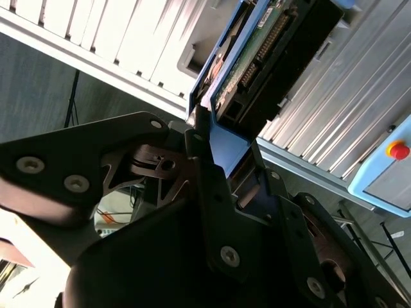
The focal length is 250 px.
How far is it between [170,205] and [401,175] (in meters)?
0.61

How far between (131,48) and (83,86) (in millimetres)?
913

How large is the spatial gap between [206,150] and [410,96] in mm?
535

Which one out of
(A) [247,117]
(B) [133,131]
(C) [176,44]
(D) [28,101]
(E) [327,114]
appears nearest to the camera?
(B) [133,131]

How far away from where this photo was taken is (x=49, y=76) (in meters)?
1.16

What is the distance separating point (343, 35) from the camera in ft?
1.34

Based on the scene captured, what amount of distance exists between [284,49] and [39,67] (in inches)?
52.45

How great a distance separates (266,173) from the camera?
12.1cm

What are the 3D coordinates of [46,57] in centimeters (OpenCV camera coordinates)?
(-70.3, -42.1, 111.8)

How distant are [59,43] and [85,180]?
0.41 metres

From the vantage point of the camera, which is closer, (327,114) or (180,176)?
(180,176)

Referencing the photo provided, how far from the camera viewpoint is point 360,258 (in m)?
0.09

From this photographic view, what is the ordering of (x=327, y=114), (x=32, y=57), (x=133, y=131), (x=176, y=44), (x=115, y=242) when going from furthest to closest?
1. (x=32, y=57)
2. (x=327, y=114)
3. (x=176, y=44)
4. (x=133, y=131)
5. (x=115, y=242)

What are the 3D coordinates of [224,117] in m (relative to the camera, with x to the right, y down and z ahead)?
(0.011, -0.018, 0.132)

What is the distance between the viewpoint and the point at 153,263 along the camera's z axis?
0.06 meters

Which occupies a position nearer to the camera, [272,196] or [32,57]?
[272,196]

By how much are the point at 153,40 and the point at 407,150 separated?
1.590 feet

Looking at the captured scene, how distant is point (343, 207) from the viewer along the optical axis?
1690 millimetres

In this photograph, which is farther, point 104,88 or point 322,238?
point 104,88

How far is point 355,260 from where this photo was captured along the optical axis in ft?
0.30

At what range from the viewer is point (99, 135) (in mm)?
88

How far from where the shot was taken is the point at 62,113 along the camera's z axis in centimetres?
125.7

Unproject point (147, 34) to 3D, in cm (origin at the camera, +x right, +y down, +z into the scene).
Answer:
(-9.0, -18.4, 39.4)
